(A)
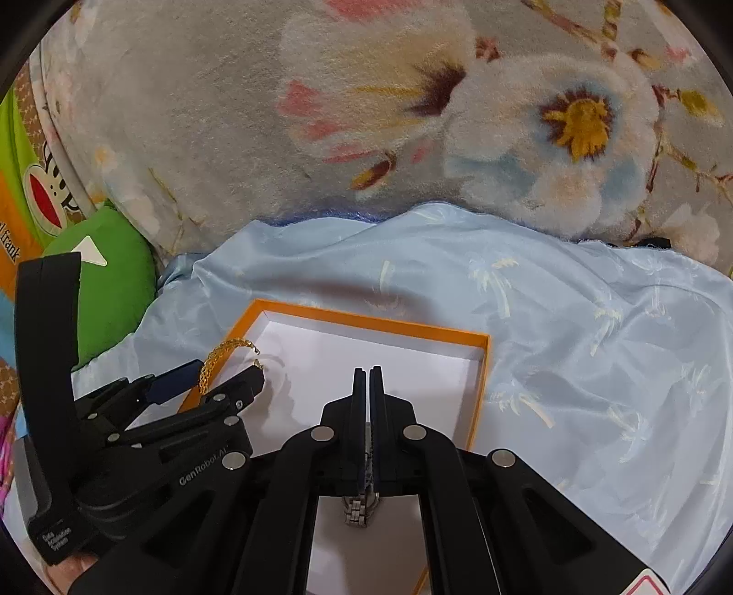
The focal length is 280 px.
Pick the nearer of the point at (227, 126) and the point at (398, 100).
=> the point at (398, 100)
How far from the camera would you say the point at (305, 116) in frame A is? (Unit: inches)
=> 8.1 inches
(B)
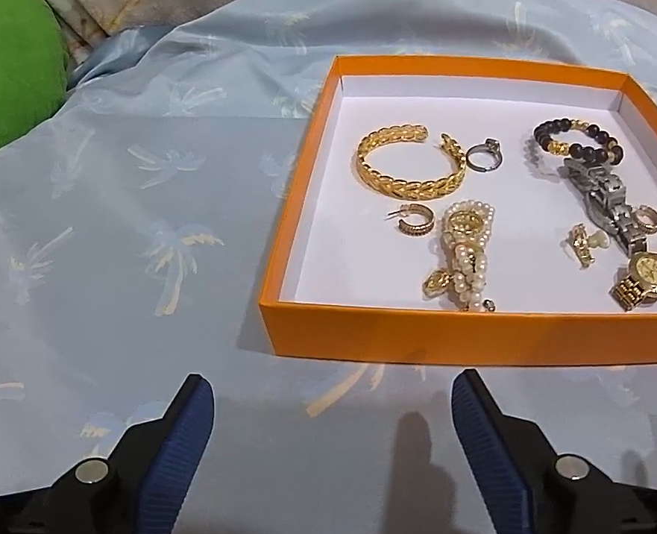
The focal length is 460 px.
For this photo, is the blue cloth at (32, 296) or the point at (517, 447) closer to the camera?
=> the point at (517, 447)
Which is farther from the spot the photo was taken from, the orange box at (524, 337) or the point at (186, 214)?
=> the point at (186, 214)
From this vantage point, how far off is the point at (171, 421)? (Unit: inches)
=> 3.5 inches
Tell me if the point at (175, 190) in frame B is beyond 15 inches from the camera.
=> nope
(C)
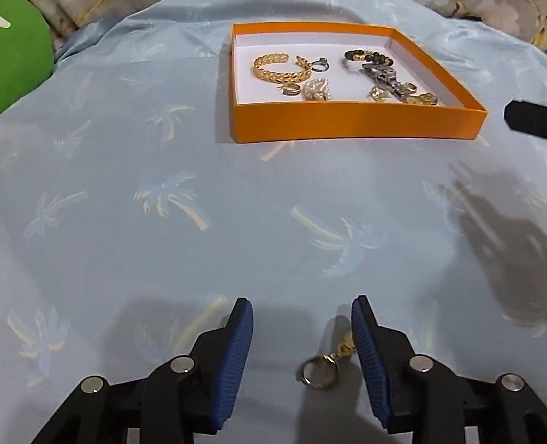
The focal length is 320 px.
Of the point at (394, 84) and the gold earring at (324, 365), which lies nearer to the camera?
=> the gold earring at (324, 365)
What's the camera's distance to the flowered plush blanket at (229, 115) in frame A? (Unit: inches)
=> 8.2 inches
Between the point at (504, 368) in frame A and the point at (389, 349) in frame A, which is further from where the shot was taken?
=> the point at (389, 349) in frame A
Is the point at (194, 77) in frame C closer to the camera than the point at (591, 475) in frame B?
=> nope
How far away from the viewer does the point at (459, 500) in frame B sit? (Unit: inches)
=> 4.7 inches
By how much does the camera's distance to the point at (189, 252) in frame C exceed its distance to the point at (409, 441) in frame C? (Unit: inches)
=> 2.4 inches
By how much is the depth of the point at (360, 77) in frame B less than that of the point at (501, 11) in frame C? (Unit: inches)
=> 4.2 inches
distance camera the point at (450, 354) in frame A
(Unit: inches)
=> 7.7 inches
